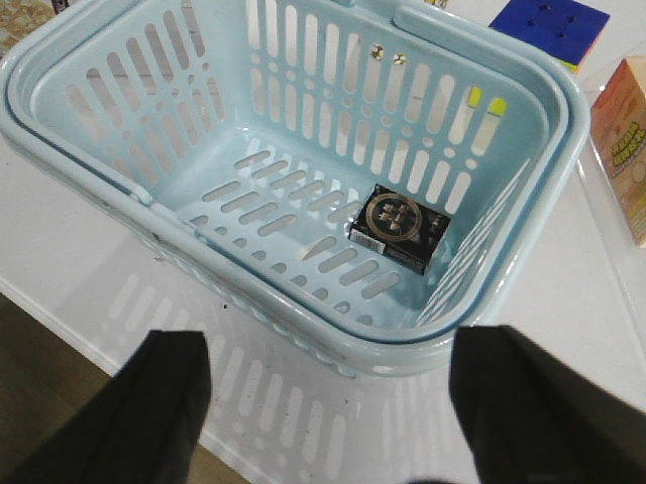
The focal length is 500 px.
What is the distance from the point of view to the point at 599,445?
72 mm

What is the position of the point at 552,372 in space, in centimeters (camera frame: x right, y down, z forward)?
(4.2, 2.5, 9.0)

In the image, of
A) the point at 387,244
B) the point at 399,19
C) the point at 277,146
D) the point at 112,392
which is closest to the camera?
the point at 112,392

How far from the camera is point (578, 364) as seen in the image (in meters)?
0.401

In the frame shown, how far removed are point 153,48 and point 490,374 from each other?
0.376 m

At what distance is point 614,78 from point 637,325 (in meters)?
0.231

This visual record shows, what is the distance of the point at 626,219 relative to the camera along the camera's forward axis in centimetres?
46.3

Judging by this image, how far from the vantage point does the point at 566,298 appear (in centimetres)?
42.9

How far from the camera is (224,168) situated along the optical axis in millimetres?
485

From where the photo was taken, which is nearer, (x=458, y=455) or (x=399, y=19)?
(x=399, y=19)

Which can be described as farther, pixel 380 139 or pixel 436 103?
pixel 380 139

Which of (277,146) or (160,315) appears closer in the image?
(160,315)

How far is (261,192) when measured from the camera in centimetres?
47.3

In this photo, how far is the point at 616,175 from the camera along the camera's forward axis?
0.475 metres

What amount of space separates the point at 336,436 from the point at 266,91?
303mm

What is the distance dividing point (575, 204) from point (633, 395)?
0.581 feet

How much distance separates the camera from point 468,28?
1.050 feet

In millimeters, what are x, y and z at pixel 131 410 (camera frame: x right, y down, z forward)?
(-32, 31, 85)

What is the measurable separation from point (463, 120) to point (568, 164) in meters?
0.107

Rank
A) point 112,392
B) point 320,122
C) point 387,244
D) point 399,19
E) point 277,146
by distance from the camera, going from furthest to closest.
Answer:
point 277,146 → point 320,122 → point 387,244 → point 399,19 → point 112,392

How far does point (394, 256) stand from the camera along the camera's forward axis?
16.72 inches

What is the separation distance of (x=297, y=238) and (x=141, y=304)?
144mm

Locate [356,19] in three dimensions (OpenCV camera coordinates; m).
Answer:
(0.026, -0.148, 0.352)
